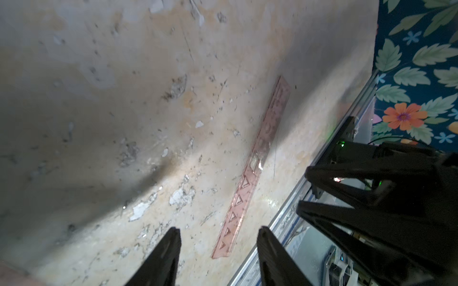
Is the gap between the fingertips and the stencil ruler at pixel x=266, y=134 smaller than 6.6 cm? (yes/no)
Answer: No.
